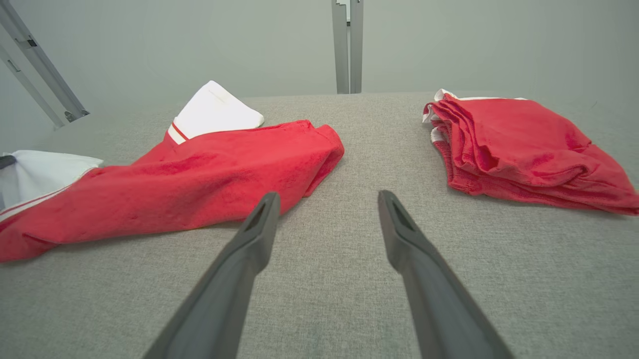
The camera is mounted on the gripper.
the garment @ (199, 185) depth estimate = 22.0 cm
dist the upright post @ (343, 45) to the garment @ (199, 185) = 60.7 cm
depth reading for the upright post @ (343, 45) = 66.8 cm
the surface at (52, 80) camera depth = 79.3 cm
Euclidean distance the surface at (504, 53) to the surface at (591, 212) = 60.1 cm
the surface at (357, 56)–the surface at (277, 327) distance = 69.1 cm
